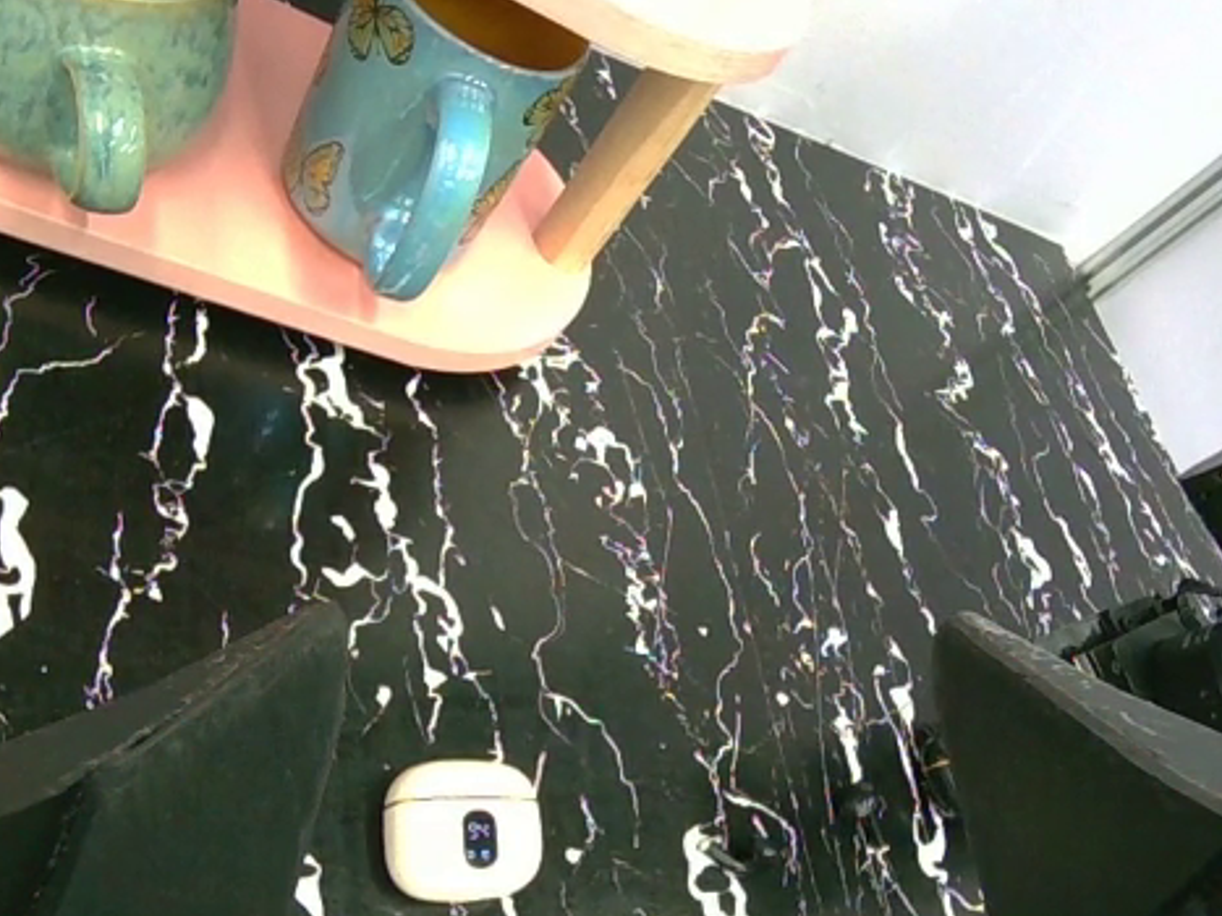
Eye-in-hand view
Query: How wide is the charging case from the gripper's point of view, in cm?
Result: About 5.2 cm, judging by the image.
